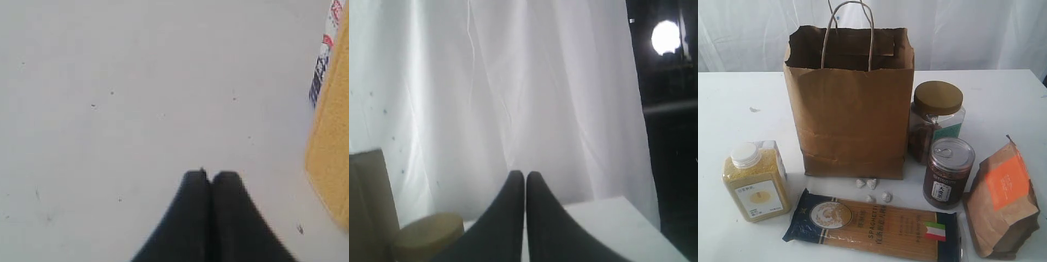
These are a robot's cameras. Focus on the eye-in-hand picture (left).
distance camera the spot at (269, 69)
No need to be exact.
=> 35 centimeters
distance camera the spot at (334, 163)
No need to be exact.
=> 25 centimeters
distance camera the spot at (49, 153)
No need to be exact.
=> 30 centimeters
